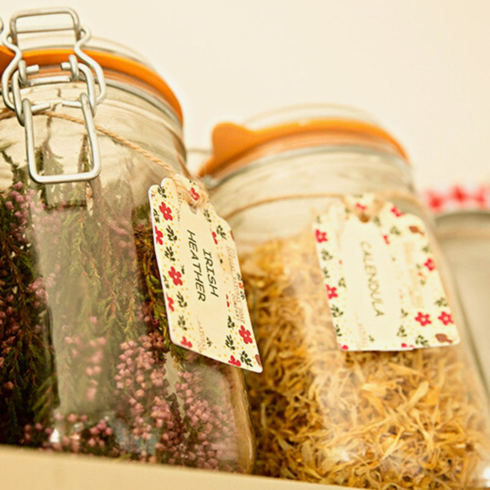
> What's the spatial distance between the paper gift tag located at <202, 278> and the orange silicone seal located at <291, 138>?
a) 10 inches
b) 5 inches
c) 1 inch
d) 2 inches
b)
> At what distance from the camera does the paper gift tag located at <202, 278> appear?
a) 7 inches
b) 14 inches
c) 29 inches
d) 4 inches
b)
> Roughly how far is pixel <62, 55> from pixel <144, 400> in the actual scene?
6 inches.
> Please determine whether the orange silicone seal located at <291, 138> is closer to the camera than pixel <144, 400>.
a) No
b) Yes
a)
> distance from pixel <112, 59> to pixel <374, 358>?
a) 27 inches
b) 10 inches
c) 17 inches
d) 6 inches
d)
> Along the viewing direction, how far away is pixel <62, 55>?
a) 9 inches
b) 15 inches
b)
